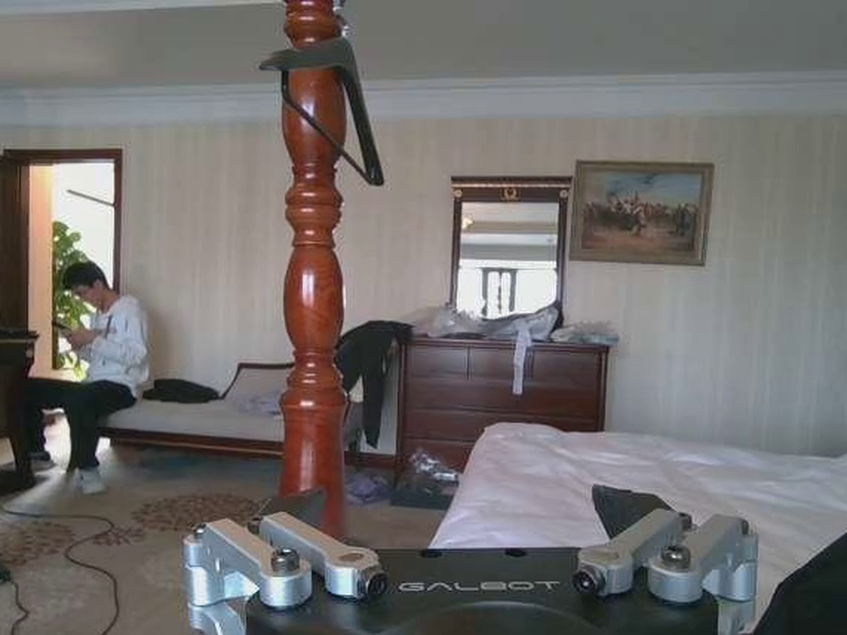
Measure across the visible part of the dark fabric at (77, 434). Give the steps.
True size ≈ 46.7 cm
Opposite edges: (76, 466), (80, 383)
Apparent size = √((80 - 76)² + (466 - 383)²) = 83 px
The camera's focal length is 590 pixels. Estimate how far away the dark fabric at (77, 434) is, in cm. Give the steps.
Depth = focal length · true size / apparent size = 590 · 46.7 / 83 = 332.0 cm
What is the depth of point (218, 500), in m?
3.01
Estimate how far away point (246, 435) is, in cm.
333.1
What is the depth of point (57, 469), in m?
3.40
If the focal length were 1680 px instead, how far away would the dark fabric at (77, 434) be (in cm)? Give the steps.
Depth = focal length · true size / apparent size = 1680 · 46.7 / 83 = 945.3 cm
